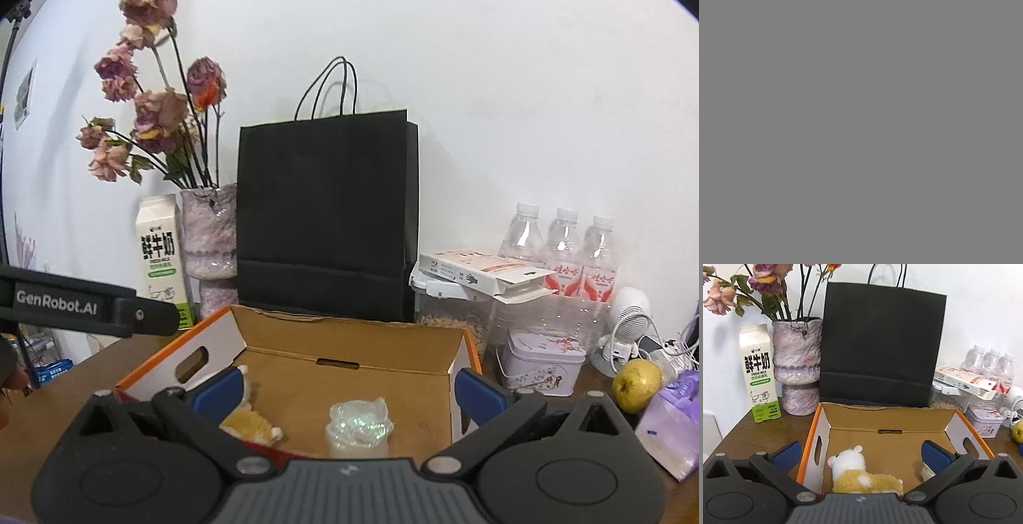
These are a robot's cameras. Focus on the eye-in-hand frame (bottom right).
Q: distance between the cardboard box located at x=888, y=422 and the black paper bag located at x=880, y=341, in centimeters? 17.9 centimeters
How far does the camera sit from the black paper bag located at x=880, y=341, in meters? 0.375 meters
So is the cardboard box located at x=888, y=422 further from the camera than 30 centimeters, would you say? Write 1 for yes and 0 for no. 1
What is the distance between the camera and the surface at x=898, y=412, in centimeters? 41.1 centimeters
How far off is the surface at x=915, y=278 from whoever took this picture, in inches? 15.7 inches
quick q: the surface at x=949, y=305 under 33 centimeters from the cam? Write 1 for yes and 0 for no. 0
